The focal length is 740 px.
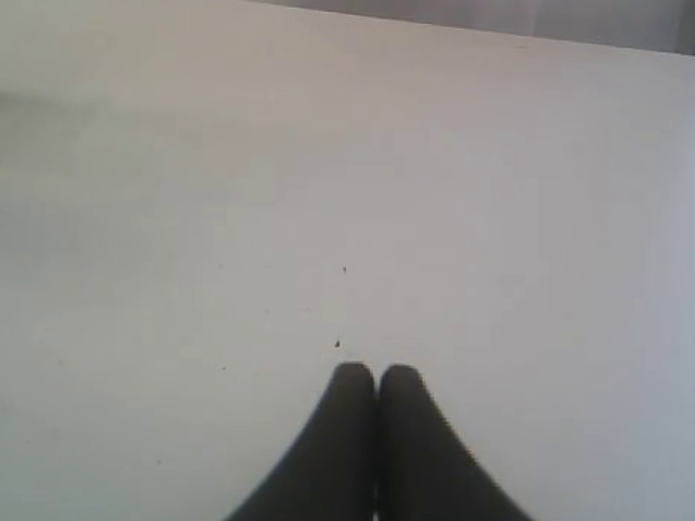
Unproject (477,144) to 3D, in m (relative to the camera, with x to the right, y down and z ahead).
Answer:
(0.084, -0.075, 0.473)

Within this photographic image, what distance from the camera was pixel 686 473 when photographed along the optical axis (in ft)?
0.90

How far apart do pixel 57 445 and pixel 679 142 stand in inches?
16.53

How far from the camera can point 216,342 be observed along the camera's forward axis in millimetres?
317

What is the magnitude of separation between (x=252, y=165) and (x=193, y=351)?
0.16 meters

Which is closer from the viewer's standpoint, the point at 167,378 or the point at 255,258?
the point at 167,378

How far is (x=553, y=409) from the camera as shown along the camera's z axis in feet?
0.97

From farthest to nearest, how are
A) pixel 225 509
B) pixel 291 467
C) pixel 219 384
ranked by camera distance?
pixel 219 384, pixel 225 509, pixel 291 467

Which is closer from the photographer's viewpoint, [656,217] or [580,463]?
[580,463]

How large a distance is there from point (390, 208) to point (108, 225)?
148 millimetres

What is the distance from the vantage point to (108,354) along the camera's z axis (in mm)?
308

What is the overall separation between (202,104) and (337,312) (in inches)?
8.95

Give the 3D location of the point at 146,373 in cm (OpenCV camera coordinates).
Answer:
(-8.1, 4.5, 30.1)

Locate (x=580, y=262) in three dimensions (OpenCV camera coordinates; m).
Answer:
(0.119, 0.001, 0.375)

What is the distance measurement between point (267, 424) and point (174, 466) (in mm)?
36

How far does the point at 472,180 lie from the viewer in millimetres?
436

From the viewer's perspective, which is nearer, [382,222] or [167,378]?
[167,378]

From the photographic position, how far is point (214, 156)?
44.2 cm

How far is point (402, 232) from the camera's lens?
0.39 metres

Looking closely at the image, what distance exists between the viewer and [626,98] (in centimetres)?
54.7

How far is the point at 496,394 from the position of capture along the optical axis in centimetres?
30.0

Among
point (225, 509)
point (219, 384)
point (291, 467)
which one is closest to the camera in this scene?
point (291, 467)

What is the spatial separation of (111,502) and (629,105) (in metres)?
0.45
